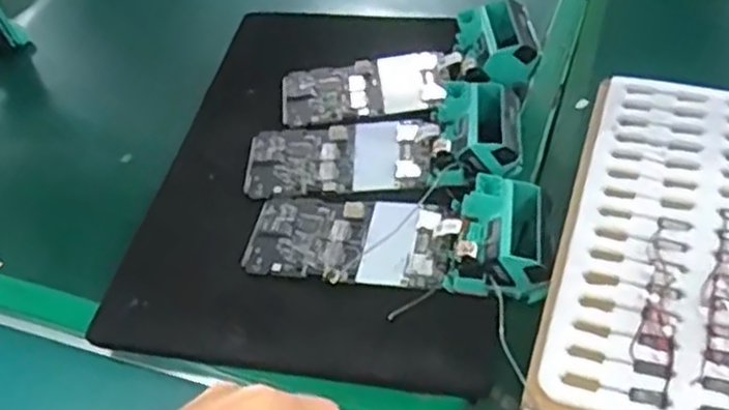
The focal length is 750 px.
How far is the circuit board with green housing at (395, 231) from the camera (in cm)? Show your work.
Opposite edges: (259, 214), (541, 241)
Real size ≈ 17.9 cm
Size in the image = √((541 - 259)² + (241 - 214)²) = 283 px
Depth = focal length × real size / size in the image = 750 × 17.9 / 283 = 47.4 cm
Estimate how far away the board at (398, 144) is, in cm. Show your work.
Opposite edges: (249, 148), (519, 130)
Real size ≈ 19.0 cm
Size in the image = √((519 - 249)² + (148 - 130)²) = 271 px
Depth = focal length × real size / size in the image = 750 × 19.0 / 271 = 52.6 cm
